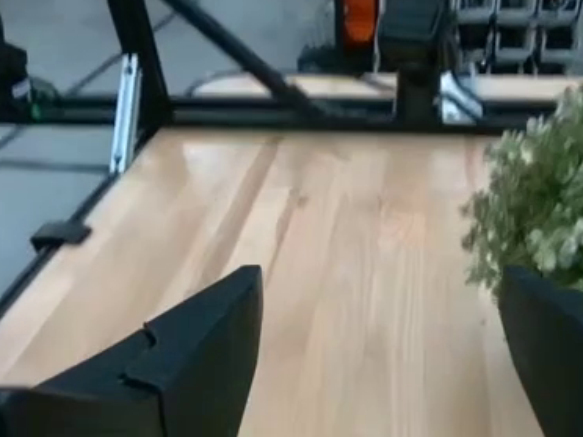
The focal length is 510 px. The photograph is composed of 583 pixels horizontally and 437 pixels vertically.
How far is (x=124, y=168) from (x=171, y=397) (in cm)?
63.0

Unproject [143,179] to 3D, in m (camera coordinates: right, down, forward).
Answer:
(-0.179, -0.048, 0.635)

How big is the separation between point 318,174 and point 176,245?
0.18 metres

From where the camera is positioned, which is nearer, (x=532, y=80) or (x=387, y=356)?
(x=387, y=356)

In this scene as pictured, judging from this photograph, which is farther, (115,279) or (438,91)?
(438,91)

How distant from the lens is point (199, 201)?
1.922 feet

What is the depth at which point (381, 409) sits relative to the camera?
0.36m

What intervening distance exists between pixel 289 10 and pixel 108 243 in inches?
138.30

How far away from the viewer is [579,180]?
248 mm

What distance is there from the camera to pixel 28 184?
2.16 metres

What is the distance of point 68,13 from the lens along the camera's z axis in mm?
3985

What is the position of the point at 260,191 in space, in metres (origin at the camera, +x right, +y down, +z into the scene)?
(-0.034, -0.031, 0.587)

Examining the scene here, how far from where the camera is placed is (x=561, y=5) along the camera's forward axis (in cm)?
187.2

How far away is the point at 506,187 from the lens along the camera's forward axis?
0.29 metres

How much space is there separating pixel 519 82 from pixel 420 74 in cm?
20.3

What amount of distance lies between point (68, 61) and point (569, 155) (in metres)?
3.42

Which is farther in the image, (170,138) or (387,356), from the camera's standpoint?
(170,138)

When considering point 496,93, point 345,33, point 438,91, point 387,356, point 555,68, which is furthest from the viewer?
point 345,33

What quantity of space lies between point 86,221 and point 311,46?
102.41 inches

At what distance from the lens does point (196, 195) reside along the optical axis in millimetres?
598

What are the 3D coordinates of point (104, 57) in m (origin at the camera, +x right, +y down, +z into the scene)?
(-1.152, -1.001, 3.209)

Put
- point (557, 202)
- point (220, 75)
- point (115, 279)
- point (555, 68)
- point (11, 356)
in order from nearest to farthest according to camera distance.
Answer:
point (557, 202) → point (11, 356) → point (115, 279) → point (220, 75) → point (555, 68)

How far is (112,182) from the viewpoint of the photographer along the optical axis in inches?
25.16
